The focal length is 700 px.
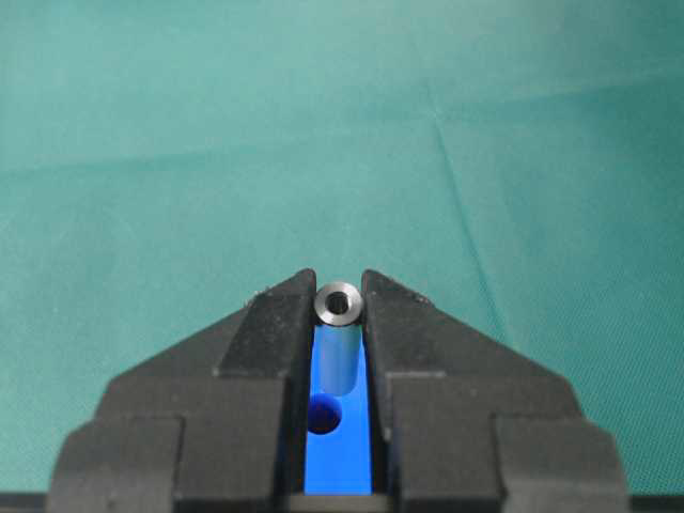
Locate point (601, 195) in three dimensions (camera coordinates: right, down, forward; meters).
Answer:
(0.120, -0.033, 0.317)

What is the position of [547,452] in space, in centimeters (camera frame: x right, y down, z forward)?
(2.4, 2.1, 8.0)

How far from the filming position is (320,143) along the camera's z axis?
33.7 centimetres

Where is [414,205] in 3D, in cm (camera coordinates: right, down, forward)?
(3.5, -2.8, 31.7)

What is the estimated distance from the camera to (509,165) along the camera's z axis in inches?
12.91

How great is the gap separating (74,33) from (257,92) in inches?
4.47

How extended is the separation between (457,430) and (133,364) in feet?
0.717

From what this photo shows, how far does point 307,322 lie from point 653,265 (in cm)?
22.0

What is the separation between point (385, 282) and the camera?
0.141 m

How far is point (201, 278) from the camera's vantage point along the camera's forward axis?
0.299m

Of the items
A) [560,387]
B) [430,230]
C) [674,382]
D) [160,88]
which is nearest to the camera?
[560,387]

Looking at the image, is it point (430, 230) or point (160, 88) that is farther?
point (160, 88)

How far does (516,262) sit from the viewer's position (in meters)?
0.300

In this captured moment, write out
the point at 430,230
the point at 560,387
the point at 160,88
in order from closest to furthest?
the point at 560,387 < the point at 430,230 < the point at 160,88

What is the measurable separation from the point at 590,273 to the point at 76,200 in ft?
0.763

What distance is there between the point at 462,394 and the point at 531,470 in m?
0.015

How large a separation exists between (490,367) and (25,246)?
26.5 centimetres

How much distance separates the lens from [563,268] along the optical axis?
11.72 inches

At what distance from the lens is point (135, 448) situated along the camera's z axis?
79 millimetres

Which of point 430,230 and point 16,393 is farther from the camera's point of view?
point 430,230

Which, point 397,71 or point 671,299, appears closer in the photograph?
point 671,299

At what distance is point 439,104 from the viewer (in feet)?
1.145

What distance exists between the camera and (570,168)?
32.6 cm
